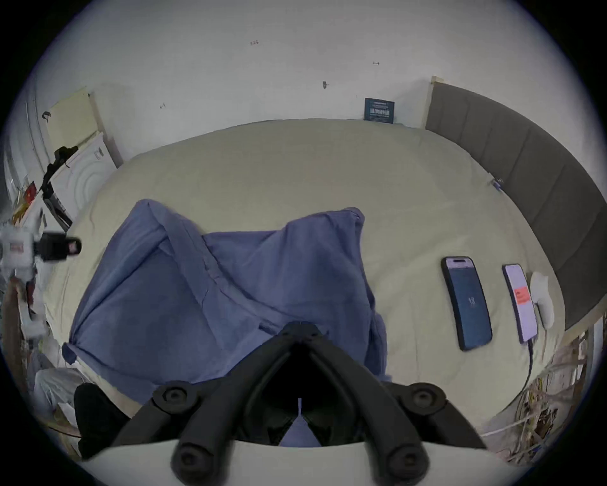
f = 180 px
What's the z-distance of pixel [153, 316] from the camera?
188 millimeters
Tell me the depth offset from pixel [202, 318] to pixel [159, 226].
69 millimeters
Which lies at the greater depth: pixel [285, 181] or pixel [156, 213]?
pixel [285, 181]
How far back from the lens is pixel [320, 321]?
183 millimeters
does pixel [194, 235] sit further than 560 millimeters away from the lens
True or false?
false
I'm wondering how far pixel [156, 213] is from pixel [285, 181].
276 millimeters
